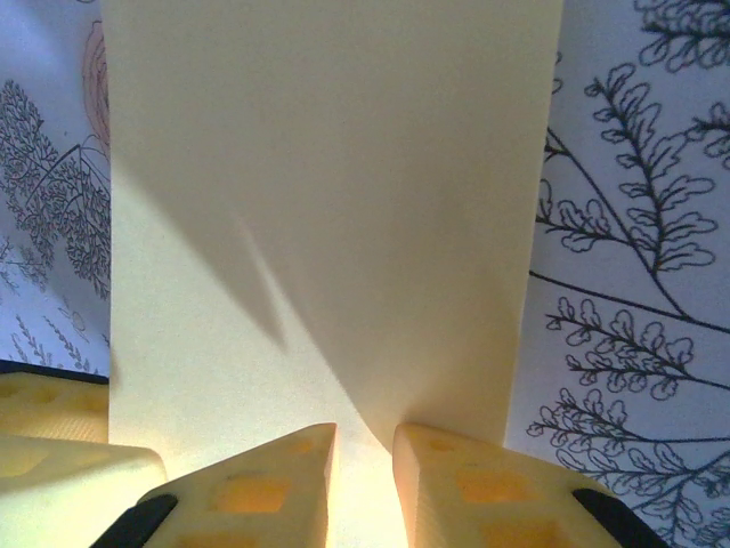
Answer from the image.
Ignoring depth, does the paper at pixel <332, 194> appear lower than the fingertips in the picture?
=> no
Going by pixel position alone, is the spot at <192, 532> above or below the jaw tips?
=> below
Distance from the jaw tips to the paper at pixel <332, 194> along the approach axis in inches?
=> 0.4
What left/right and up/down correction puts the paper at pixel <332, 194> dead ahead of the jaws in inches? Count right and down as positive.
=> -0.3, -2.0
